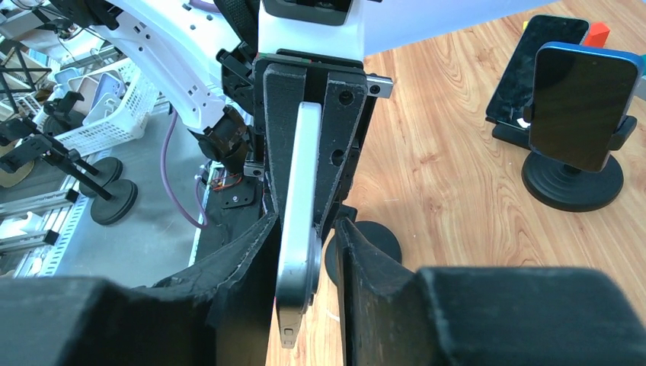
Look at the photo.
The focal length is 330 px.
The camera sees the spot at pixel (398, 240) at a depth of 0.48 m.
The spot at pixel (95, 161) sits 0.86 m from the camera.
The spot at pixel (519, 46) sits 0.45 m from the camera.
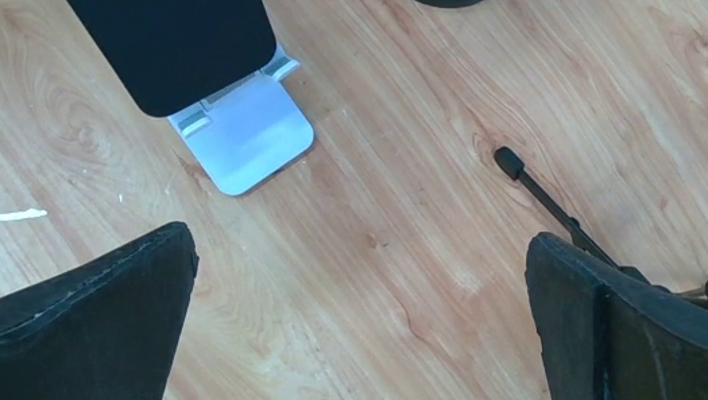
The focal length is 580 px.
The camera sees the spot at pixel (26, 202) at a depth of 0.33 m.
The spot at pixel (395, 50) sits 0.37 m from the camera.
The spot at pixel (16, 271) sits 0.32 m from the camera.
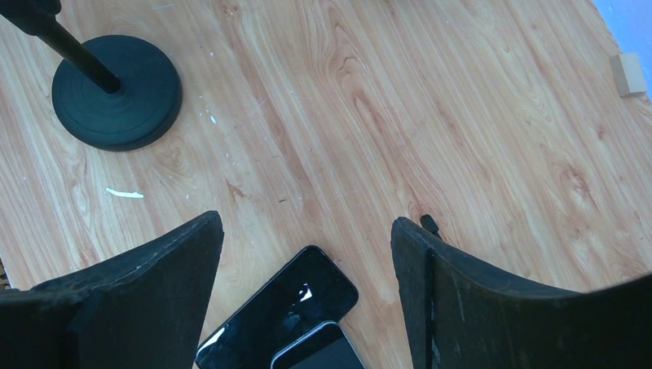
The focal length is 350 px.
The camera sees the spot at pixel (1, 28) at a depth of 0.32 m.
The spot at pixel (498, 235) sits 0.37 m from the camera.
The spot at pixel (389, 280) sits 0.35 m from the camera.
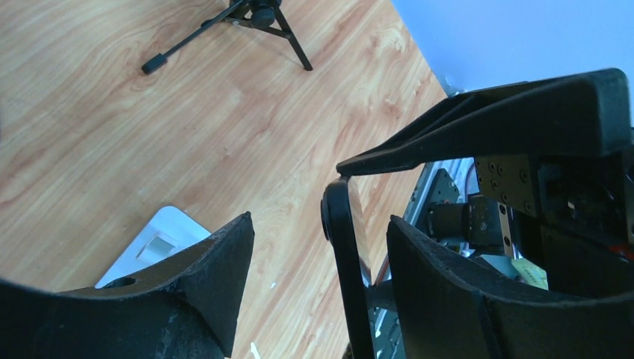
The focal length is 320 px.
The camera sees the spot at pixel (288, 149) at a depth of 0.37 m.
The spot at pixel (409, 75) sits 0.55 m from the camera.
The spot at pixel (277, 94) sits 0.37 m from the camera.
